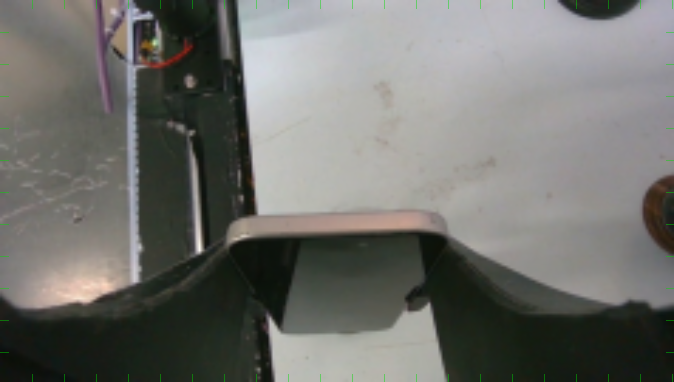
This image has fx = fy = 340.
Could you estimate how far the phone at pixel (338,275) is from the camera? Approximately 121 millimeters.
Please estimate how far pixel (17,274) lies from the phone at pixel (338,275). Approximately 435 millimeters.
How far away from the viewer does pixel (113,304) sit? Approximately 68 millimeters.
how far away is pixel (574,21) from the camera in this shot Approximately 415 millimeters.
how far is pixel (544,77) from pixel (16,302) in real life Approximately 642 millimeters.
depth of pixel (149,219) Approximately 377 millimeters.
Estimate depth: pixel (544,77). Approximately 401 millimeters.
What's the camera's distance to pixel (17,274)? Approximately 370 millimeters.
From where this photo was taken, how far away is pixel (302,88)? Approximately 409 millimeters.
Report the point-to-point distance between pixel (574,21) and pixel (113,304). Approximately 533 millimeters.
